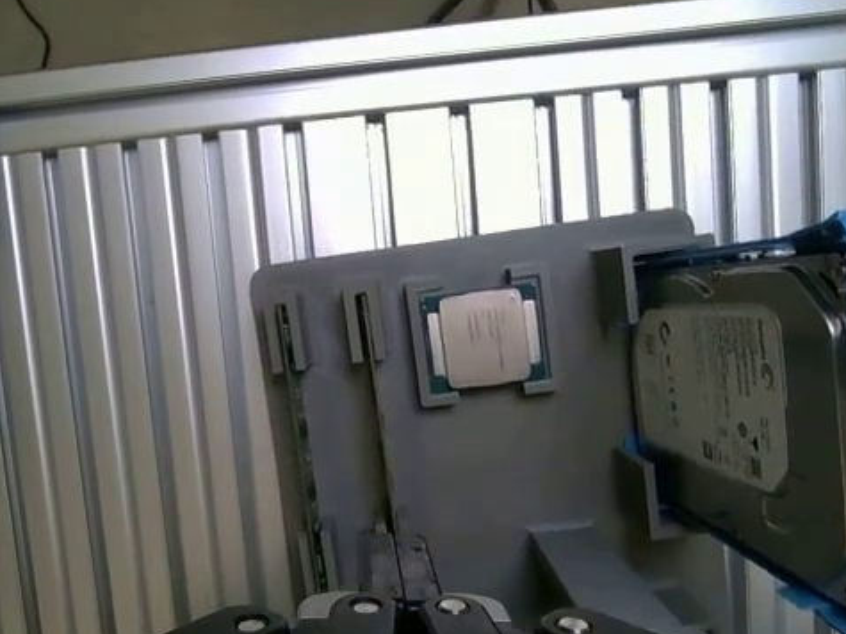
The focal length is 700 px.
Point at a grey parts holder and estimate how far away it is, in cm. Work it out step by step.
Position in the image: (472, 469)
Edge pixels: (469, 239), (523, 618)
Apparent size = sqrt((523 - 469)**2 + (618 - 239)**2) = 383 px
True size ~ 18.5 cm
Depth = focal length * true size / apparent size = 700 * 18.5 / 383 = 33.8 cm
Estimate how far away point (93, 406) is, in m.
0.352
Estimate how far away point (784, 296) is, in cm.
19.9
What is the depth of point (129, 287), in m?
0.346
